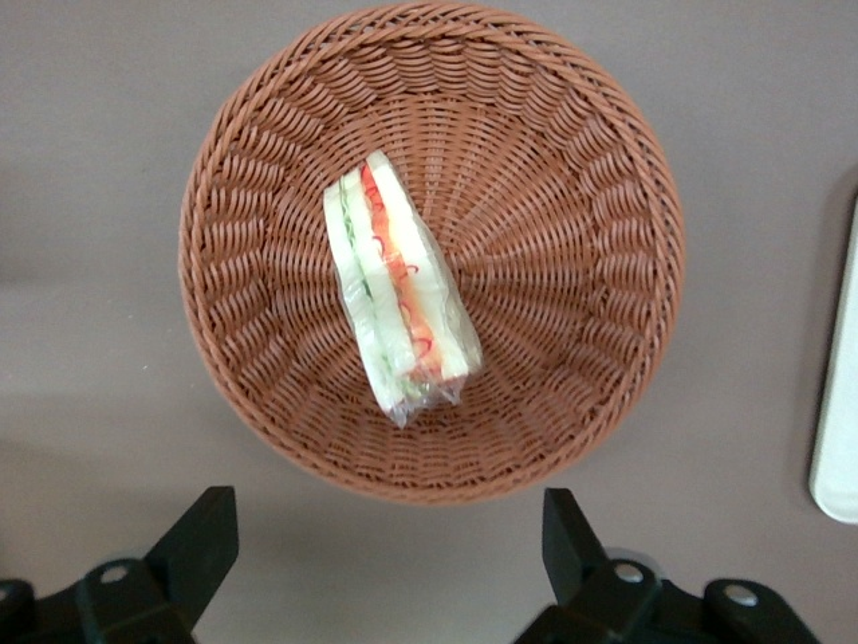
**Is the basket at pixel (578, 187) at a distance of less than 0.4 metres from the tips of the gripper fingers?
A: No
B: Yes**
B

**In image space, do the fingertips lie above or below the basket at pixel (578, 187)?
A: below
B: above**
A

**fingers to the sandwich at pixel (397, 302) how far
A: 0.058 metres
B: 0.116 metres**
B

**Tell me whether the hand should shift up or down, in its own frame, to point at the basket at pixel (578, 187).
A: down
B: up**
B

